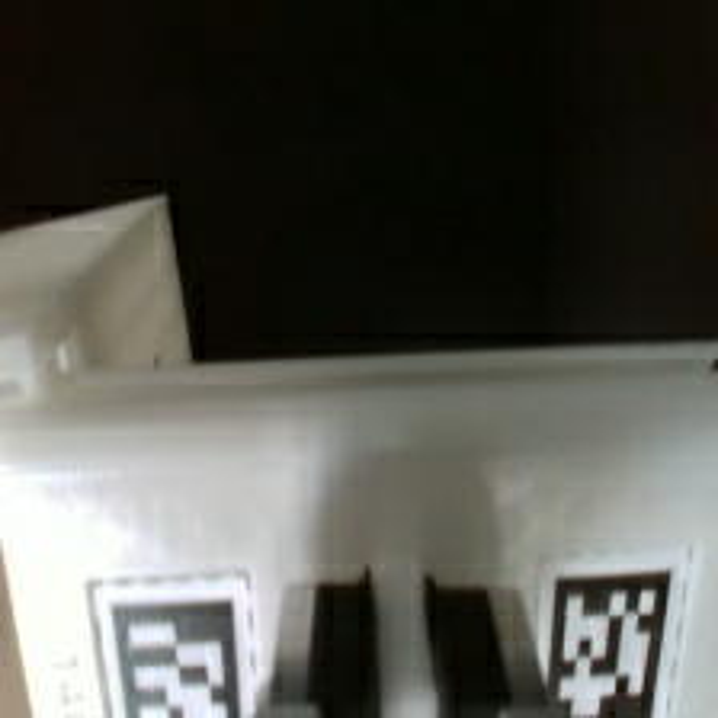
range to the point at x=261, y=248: 13.1 cm
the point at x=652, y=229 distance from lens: 13.0 cm
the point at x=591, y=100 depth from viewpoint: 12.4 cm
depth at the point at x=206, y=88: 12.3 cm
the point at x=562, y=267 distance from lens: 13.2 cm
